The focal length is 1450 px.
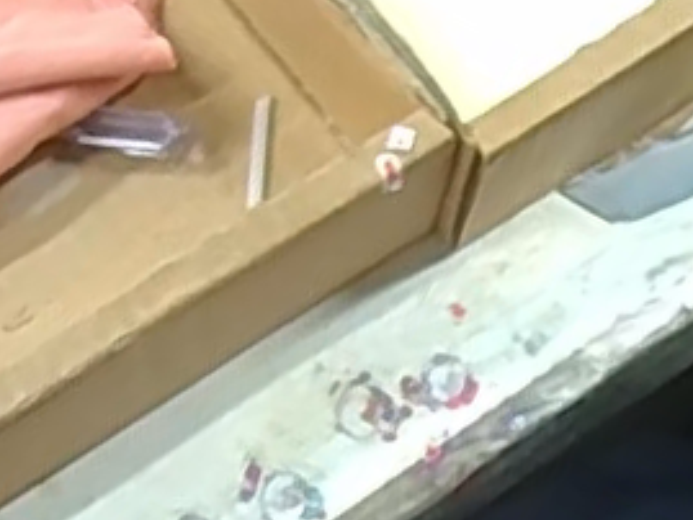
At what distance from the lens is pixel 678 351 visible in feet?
1.323

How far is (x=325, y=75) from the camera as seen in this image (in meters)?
0.412

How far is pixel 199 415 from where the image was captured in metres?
0.379

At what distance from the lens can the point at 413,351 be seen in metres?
0.390

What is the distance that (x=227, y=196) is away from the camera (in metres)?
0.399

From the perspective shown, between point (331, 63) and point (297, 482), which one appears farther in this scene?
point (331, 63)

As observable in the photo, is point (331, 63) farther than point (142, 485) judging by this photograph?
Yes

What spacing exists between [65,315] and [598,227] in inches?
5.83

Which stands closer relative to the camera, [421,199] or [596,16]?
[421,199]

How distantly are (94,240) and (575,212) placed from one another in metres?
0.133

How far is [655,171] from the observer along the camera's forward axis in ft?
1.368

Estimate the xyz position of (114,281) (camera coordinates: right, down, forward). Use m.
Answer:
(-0.063, 0.006, 0.389)

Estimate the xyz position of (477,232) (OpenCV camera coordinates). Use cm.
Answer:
(3.6, -0.7, 40.6)

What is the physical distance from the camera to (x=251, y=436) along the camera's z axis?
1.237 feet

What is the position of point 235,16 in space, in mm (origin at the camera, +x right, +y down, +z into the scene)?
(-32, -71, 421)

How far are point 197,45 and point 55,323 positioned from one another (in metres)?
0.093

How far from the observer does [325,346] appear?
1.275ft

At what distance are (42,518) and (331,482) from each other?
74mm

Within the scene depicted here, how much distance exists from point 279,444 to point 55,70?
11.4 centimetres

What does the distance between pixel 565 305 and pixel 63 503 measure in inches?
5.66

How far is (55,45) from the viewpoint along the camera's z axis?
0.382 metres
